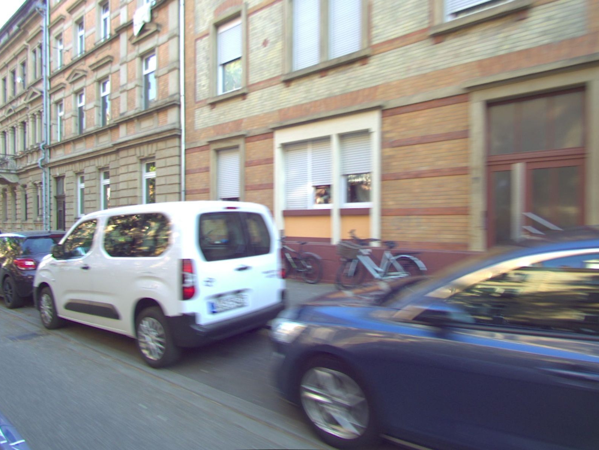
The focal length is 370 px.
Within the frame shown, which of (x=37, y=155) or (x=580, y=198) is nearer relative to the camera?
(x=580, y=198)

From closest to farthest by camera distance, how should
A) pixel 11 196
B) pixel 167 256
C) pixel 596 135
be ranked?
pixel 167 256
pixel 596 135
pixel 11 196

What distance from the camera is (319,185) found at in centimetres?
925

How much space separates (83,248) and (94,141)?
44.3 ft

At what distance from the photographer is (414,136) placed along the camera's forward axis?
25.0 ft

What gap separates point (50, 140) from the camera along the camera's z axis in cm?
1920

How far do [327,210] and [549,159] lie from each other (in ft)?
14.4

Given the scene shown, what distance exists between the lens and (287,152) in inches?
384

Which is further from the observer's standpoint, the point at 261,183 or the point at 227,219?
the point at 261,183

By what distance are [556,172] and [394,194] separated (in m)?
2.75

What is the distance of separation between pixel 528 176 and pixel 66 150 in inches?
759

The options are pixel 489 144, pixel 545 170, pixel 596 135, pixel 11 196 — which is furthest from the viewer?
pixel 11 196

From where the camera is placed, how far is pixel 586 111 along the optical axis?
242 inches

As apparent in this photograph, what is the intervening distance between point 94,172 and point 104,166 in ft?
2.65

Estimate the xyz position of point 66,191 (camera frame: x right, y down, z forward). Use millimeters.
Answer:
(-11439, -1586, 17859)

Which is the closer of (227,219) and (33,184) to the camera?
(227,219)

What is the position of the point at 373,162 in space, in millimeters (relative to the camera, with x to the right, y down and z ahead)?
(1575, -1299, 8124)

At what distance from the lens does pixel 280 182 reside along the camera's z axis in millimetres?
9750

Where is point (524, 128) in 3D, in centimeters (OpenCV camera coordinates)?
(390, -162, 666)

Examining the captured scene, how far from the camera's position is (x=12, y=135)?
23.2 metres

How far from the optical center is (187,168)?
12.1 meters

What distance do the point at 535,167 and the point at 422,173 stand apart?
6.10 ft

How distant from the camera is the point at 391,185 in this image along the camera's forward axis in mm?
7953
